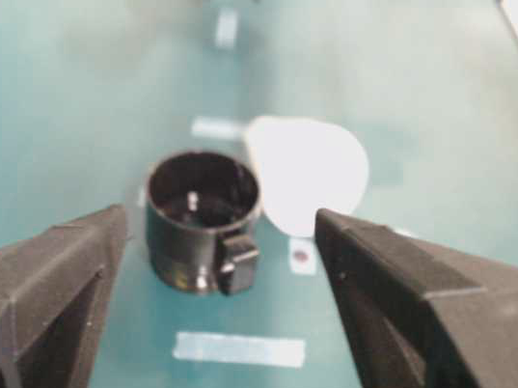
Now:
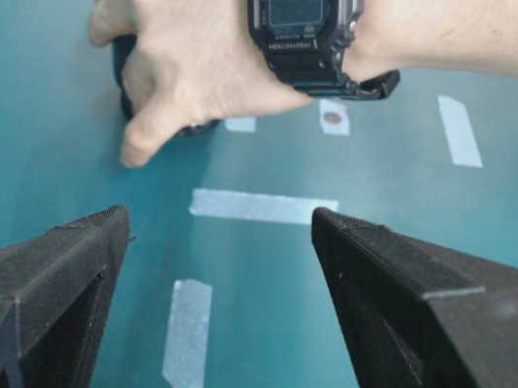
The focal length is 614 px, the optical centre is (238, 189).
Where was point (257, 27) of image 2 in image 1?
moved
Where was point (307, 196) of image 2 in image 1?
[276, 336]
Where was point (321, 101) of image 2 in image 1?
[291, 240]
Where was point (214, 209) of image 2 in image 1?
[195, 352]
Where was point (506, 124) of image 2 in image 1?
hidden
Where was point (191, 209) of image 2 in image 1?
[174, 352]
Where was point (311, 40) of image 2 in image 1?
moved
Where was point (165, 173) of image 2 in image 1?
[152, 316]
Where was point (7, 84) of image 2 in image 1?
[13, 230]
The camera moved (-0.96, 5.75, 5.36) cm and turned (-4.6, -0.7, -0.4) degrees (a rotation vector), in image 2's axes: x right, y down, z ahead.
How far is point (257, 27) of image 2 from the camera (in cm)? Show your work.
Match in image 1: it moved, so can't triangulate
Depth ≈ 22.8 cm
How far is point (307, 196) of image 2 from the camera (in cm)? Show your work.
Match in image 1: (276, 336)
Lens distortion: small
With the camera's turn undone = (276, 336) rotated by (4.6, 0.7, 0.4) degrees = (282, 285)
Shift in y = 285 - 196 = 89 px
Pixels from centre = 285 - 189 = 96 px
Depth = (focal length * move down - pixels from centre * move ahead) / shift = (614 * 5.75 - 96 * 5.36) / 89 = (3530.5 - 514.56) / 89 = 3015.94 / 89 = 33.9 cm
